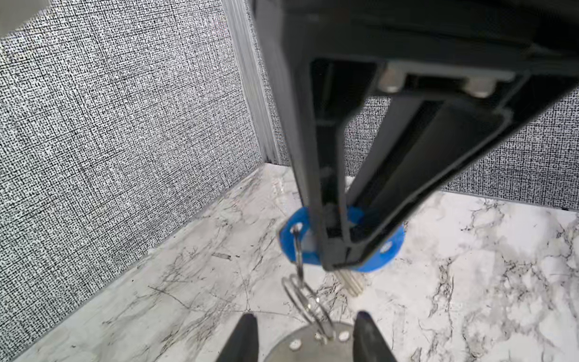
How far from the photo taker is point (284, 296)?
46.9 cm

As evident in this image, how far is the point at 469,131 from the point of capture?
0.244ft

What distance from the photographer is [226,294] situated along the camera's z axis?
0.500 metres

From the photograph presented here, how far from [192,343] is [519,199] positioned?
599 millimetres

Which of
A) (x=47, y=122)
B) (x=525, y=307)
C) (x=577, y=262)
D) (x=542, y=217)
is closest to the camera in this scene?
(x=525, y=307)

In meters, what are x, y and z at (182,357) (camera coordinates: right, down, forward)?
(-0.133, 0.206, 0.430)

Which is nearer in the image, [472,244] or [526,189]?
[472,244]

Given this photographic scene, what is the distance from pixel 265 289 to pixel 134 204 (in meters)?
0.326

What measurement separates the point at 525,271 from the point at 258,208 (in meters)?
0.453

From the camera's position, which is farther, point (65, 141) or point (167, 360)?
point (65, 141)

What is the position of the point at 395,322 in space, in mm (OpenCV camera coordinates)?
(130, 158, 397)

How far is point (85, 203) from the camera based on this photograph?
1.882 ft

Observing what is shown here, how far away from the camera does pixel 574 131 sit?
48.4cm

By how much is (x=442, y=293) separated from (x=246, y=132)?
0.586 metres

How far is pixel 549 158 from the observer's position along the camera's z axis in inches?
20.50

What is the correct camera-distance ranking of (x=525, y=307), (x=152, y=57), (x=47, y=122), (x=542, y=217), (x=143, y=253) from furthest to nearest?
1. (x=143, y=253)
2. (x=152, y=57)
3. (x=47, y=122)
4. (x=542, y=217)
5. (x=525, y=307)

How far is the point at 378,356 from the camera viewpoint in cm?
7.4

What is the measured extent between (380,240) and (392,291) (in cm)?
37.1

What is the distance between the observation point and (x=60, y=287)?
56.0cm

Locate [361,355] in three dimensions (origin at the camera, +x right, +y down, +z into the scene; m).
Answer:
(0.017, 0.037, 0.077)

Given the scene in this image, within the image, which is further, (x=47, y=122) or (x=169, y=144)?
(x=169, y=144)

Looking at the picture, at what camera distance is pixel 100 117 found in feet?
1.864

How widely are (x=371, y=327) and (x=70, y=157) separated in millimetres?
605
